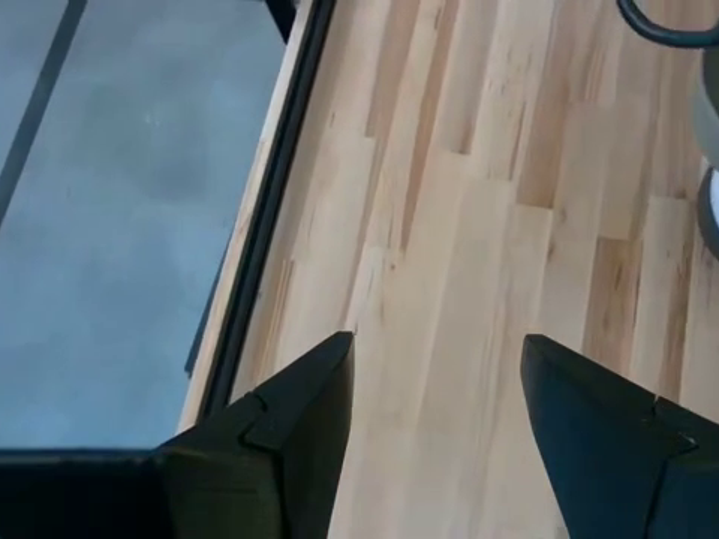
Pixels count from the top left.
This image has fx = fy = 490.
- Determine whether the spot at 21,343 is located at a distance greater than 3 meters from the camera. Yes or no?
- no
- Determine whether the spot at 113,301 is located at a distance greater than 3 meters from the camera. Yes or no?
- no
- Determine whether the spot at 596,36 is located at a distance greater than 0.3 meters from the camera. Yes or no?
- yes
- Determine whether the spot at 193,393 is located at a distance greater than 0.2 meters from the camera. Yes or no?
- yes
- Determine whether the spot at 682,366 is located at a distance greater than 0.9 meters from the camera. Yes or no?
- no
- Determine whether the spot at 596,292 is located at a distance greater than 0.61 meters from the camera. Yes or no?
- no
